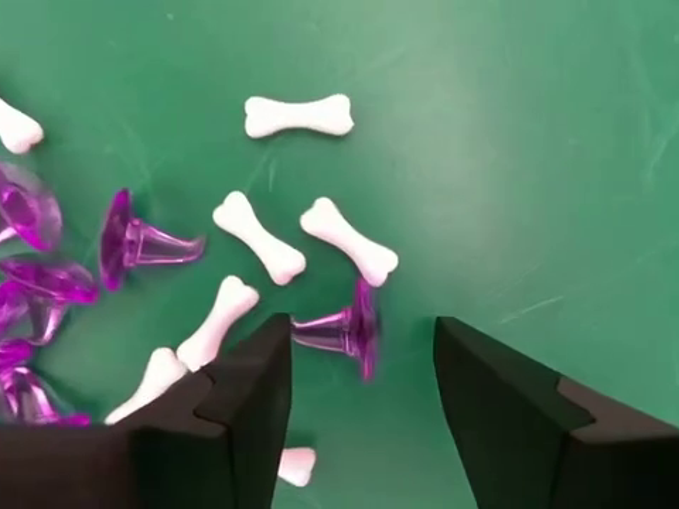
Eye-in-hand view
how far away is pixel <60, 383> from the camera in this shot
about 4.4 in
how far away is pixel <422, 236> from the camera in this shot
about 4.4 in
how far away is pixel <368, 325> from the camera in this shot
about 4.4 in
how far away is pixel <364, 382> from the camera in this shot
about 4.5 in
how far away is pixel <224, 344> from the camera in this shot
about 4.4 in
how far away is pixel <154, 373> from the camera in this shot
about 4.4 in
